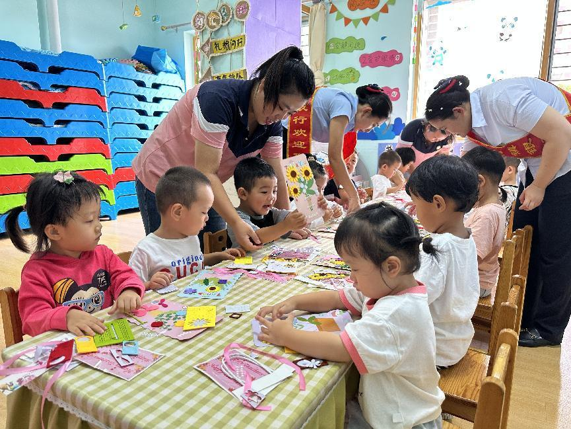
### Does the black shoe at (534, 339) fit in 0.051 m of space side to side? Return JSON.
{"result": false}

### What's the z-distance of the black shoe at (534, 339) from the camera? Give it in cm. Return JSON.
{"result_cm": 250.0}

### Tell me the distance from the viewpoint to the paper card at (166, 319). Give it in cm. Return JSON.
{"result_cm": 138.0}

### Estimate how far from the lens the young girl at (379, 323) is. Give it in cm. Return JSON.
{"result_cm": 122.1}

